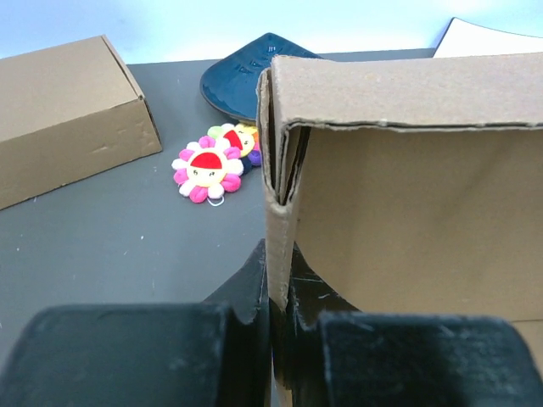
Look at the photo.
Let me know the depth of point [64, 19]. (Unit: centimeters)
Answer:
47
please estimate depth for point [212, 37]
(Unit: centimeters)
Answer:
50
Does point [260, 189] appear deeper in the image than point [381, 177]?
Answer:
yes
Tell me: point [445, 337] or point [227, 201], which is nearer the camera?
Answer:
point [445, 337]
